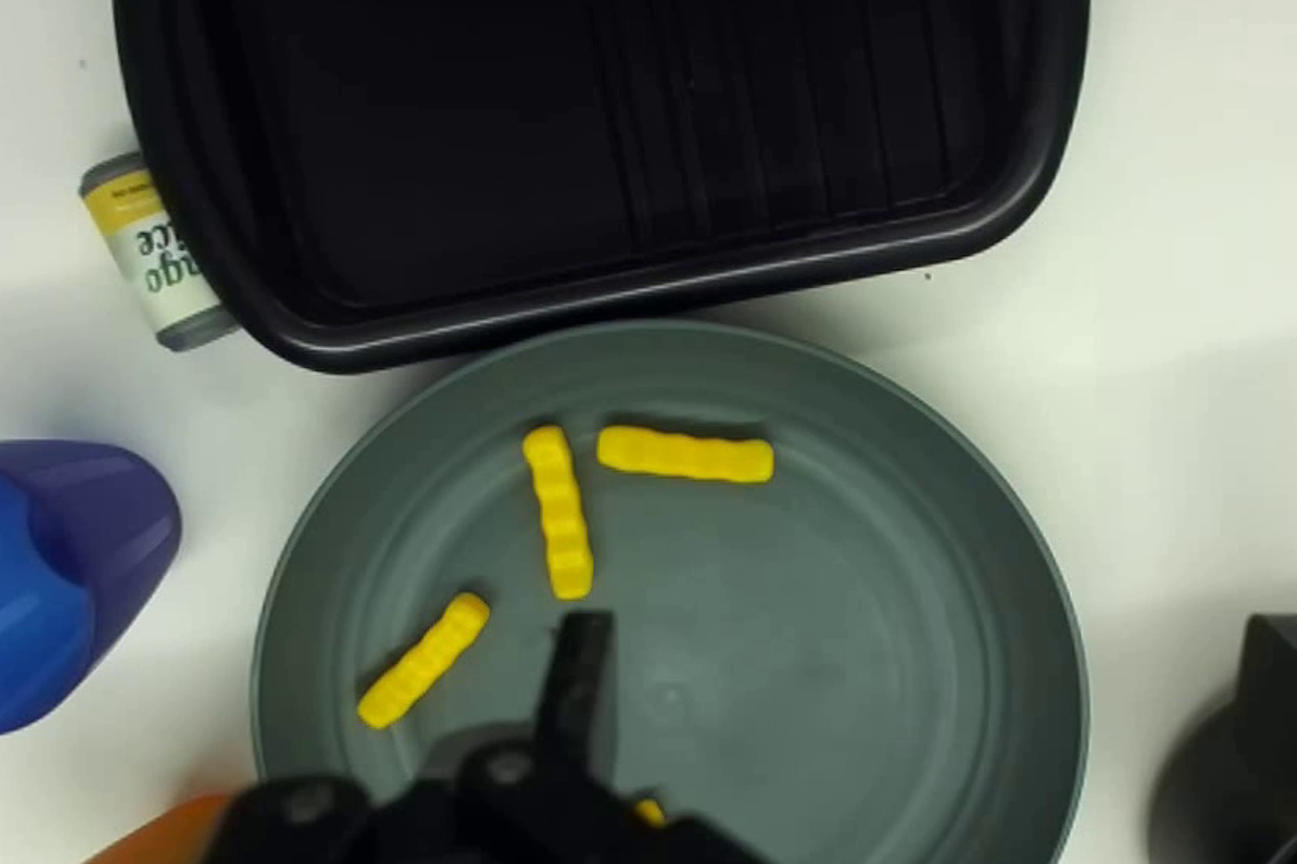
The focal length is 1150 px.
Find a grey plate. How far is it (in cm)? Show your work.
Position in the image: (852, 644)
Endpoints: (306, 509), (1086, 684)
Apparent size = √((1086 − 306)² + (684 − 509)²) = 799 px
Actual size ≈ 23.3 cm
Depth = focal length × actual size ÷ apparent size = 1150 × 23.3 ÷ 799 = 33.5 cm
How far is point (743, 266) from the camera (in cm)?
32.2
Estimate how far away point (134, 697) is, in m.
0.39
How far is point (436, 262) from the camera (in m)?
0.34
